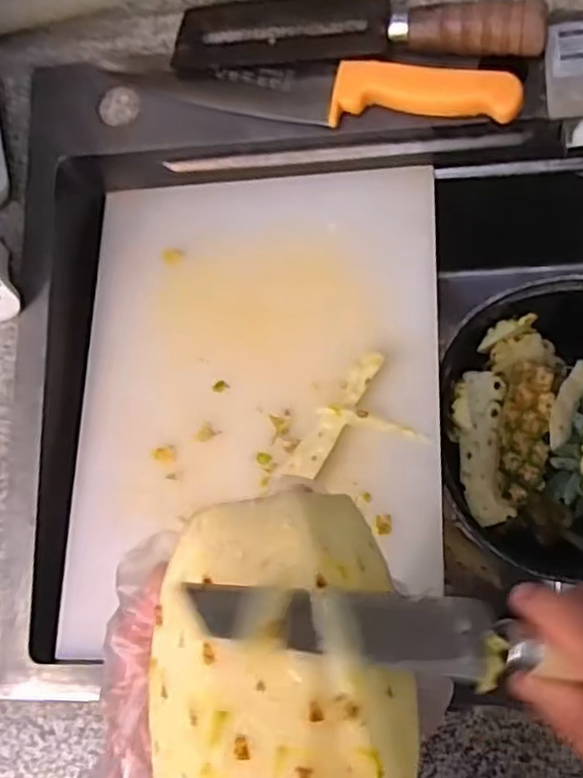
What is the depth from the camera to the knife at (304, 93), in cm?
48.5
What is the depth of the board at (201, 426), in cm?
51.1
